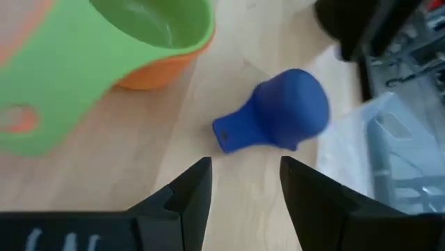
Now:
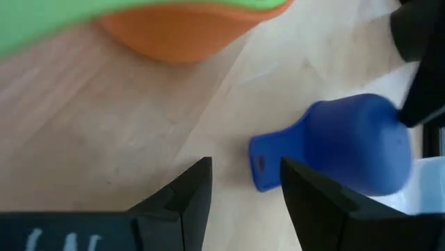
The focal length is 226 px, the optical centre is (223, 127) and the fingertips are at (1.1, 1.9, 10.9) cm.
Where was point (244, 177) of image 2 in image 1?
[214, 148]
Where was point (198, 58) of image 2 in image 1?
[166, 82]
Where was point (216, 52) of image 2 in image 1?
[177, 76]
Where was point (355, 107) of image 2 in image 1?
[282, 80]
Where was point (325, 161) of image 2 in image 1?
[271, 127]
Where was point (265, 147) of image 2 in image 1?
[225, 125]
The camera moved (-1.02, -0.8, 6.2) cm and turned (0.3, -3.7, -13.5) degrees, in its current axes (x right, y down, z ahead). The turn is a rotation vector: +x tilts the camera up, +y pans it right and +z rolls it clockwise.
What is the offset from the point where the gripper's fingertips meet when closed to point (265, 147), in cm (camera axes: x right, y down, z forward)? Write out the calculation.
Same point in image 1: (225, 125)
Lens distortion: small
Without the rotation = (225, 125) rotated by (-0.3, 3.7, 13.5) degrees = (240, 128)
Disparity in x = 240 - 265 = -25 px
Pixels from centre = 240 - 223 = 17 px
Depth = (focal length · move right - pixels from centre · move ahead) / disparity = (226 · (-1.02) - 17 · 6.2) / (-25) = (-230.52 - 105.4) / (-25) = -335.92 / (-25) = 13.4 cm
Right of the camera = (x - centre x) · depth / focal length = (265 - 223) · 13.4 / 226 = 2.5 cm
Down from the camera = (y - centre y) · depth / focal length = (147 - 127) · 13.4 / 226 = 1.2 cm
Offset = (right, down, depth) - fingertips = (2.5, 1.2, 13.4) - (1.1, 1.9, 10.9) = (1.4, -0.7, 2.5) cm
Between the fingers? no
